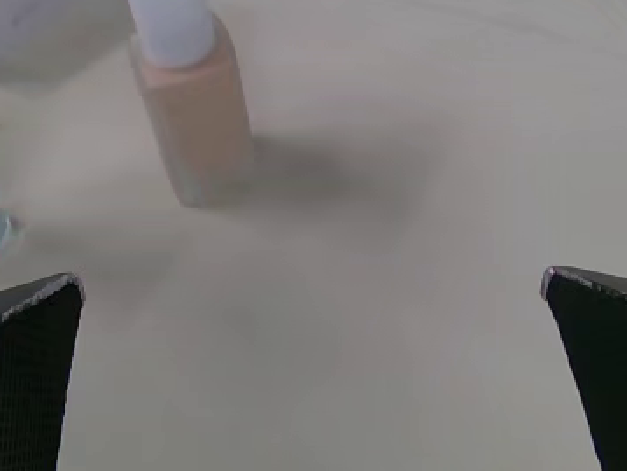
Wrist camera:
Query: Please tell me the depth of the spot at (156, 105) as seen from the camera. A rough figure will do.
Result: 22 centimetres
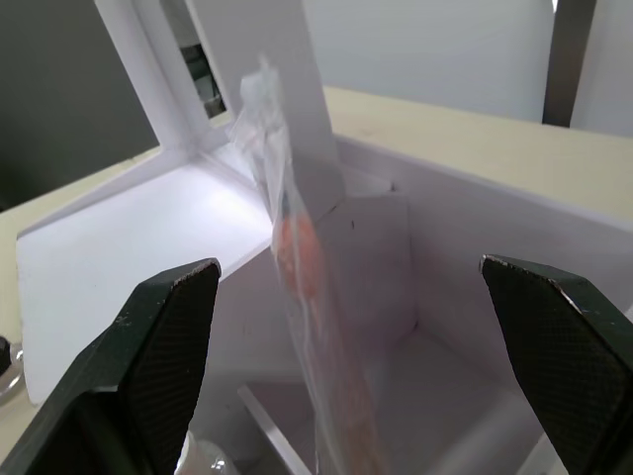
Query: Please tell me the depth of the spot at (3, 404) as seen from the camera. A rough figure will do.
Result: 28 centimetres
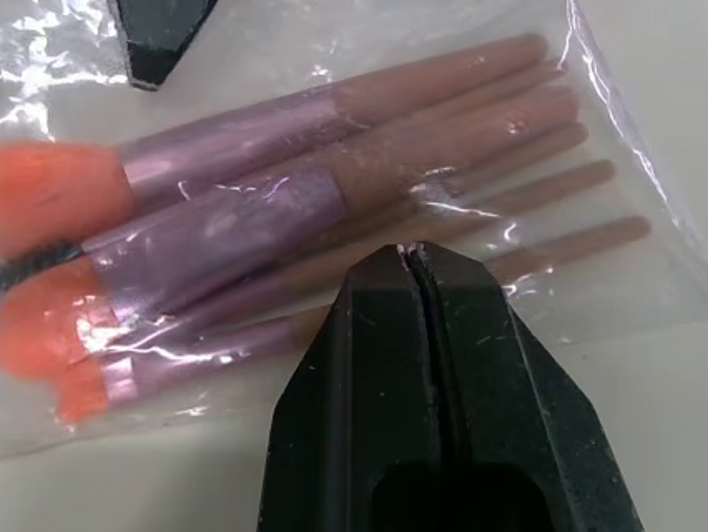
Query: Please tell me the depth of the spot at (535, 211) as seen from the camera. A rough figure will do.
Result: 11 centimetres
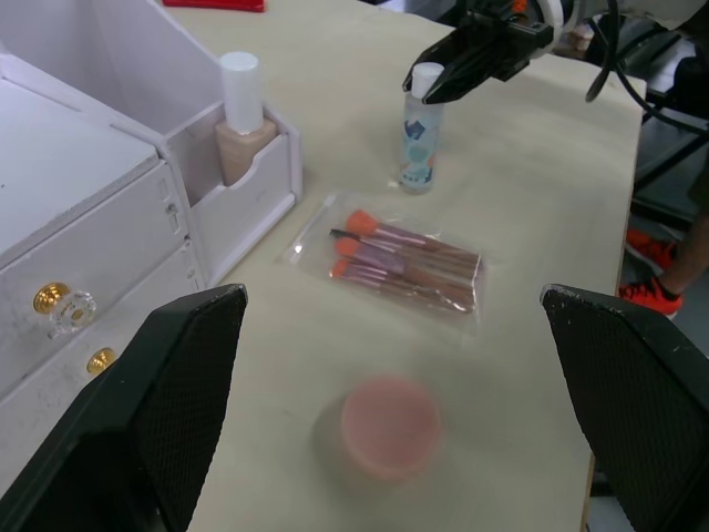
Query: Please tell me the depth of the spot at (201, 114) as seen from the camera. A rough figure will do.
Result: 28 centimetres
